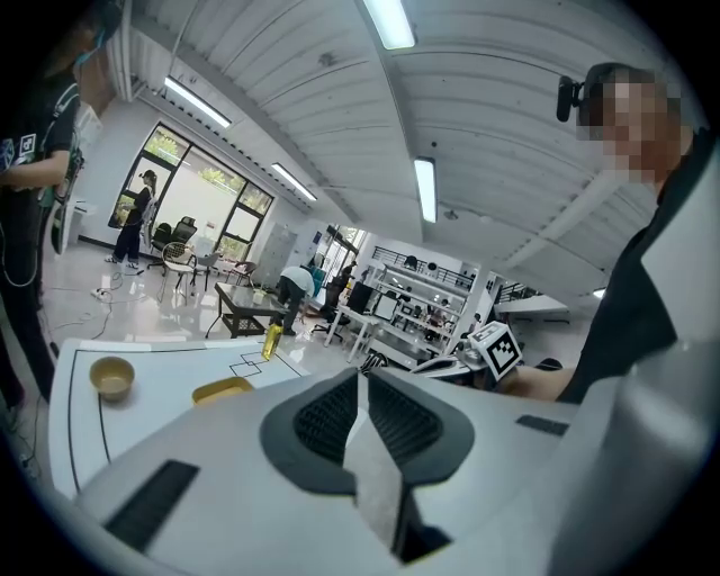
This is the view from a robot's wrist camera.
**Check whether the distance from the camera to the spot at 234,278 exceeds 3 metres. Reply YES or NO.**
YES.

**What is the direct line distance between the spot at 234,278 and the spot at 269,143? (Unit: metres) No need to be exact.**
~3.1 metres.

**Let me know the depth of the spot at 269,143. (Unit: metres) No need to be exact.**
~2.4 metres.

